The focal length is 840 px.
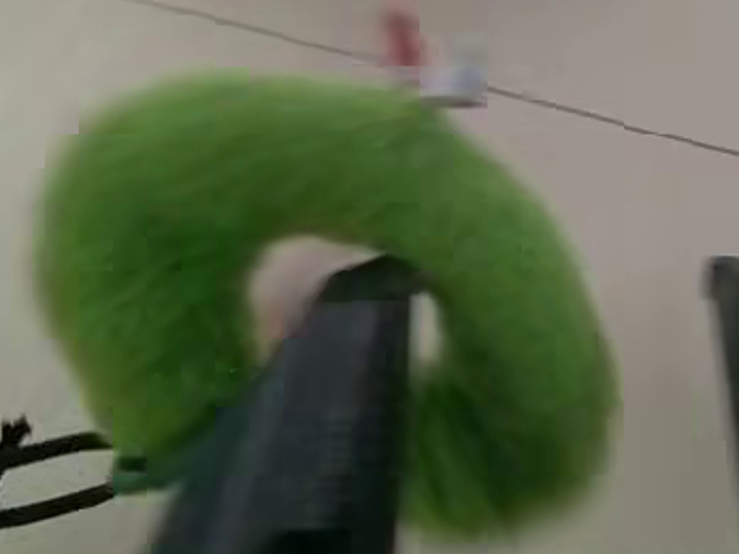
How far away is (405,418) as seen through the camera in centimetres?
9.6

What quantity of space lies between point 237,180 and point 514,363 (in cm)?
3.8

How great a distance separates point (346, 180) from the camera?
94 mm

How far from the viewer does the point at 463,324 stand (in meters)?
0.098

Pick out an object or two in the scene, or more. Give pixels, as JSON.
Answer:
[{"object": "fuzzy green ring", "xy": [484, 269]}]

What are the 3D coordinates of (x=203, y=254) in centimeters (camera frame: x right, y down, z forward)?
(-1.9, -0.3, 10.1)

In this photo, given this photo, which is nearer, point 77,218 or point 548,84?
point 77,218

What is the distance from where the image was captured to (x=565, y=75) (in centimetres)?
26.3

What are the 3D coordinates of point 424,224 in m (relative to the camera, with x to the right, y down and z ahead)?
(0.006, -0.006, 0.094)

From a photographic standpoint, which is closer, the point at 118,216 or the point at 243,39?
the point at 118,216

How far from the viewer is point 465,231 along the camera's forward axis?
93mm

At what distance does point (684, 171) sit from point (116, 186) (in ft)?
0.575

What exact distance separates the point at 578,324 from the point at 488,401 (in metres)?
0.014

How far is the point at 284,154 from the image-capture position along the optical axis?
0.095 m

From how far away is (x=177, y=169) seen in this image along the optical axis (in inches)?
3.82

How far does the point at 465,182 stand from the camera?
0.093 metres

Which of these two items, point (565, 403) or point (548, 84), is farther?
point (548, 84)
